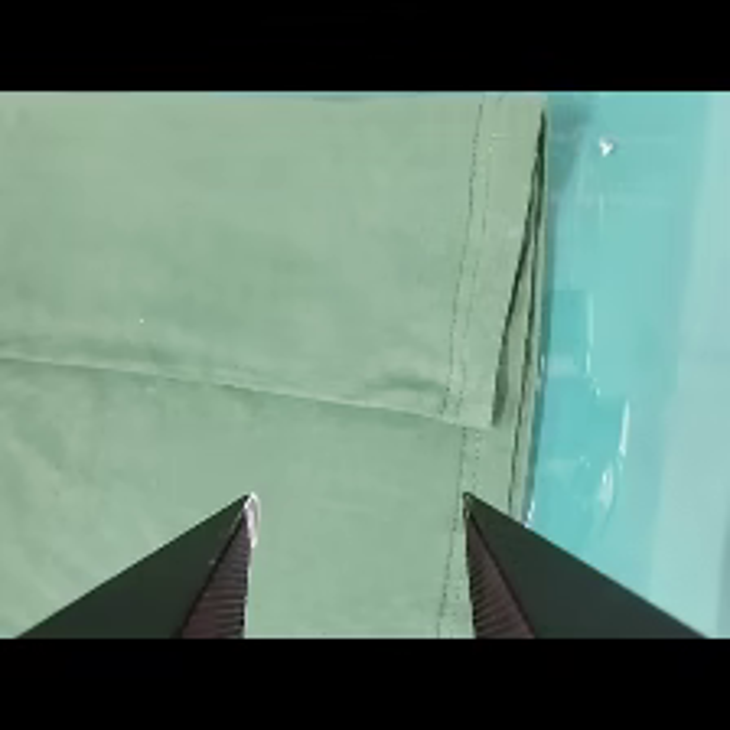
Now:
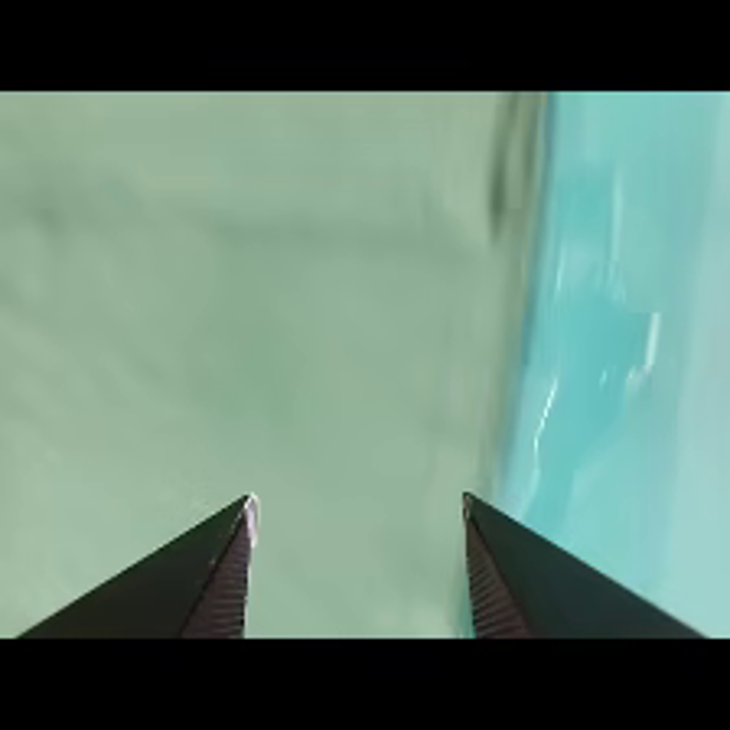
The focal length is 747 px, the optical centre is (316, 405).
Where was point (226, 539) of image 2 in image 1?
on the gripper
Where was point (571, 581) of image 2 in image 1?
on the gripper
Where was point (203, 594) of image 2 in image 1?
on the gripper
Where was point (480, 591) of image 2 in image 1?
on the gripper
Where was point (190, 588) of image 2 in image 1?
on the gripper
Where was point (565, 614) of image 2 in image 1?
on the gripper
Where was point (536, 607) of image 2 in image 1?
on the gripper
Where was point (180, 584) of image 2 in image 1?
on the gripper
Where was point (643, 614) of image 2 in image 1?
on the gripper
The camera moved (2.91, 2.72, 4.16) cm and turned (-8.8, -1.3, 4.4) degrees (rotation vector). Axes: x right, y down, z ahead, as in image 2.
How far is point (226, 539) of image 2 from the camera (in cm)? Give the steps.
Match in image 1: it moves with the camera, so can't triangulate
Depth ≈ 14.2 cm
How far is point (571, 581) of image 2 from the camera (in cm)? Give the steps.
Match in image 1: it moves with the camera, so can't triangulate
Depth ≈ 11.9 cm
